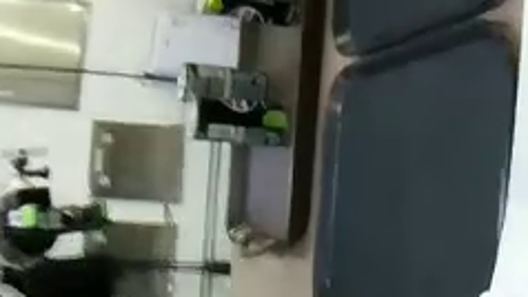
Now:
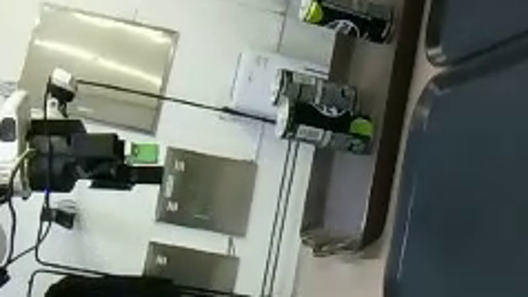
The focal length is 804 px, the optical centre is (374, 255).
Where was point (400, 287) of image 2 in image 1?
[329, 294]
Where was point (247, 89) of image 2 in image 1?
[165, 53]
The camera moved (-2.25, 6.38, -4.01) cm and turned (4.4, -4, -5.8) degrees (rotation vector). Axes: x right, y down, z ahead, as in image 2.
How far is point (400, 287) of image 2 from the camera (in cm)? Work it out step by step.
Same point in image 1: (329, 294)
Lens distortion: small
Without the rotation = (329, 294) rotated by (-4.4, 4, 5.8) degrees = (378, 354)
Disparity in y = 354 - 287 = 67 px
Pixels from centre = 354 - 255 = 99 px
Depth = (focal length * move down - pixels from centre * move ahead) / disparity = (804 * 6.38 - 99 * (-4.01)) / 67 = (5129.52 - (-396.99)) / 67 = 5526.51 / 67 = 82.5 cm
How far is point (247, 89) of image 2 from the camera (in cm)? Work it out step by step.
Same point in image 1: (165, 53)
Lens distortion: too large to triangulate
Estimated depth ≈ 441.6 cm
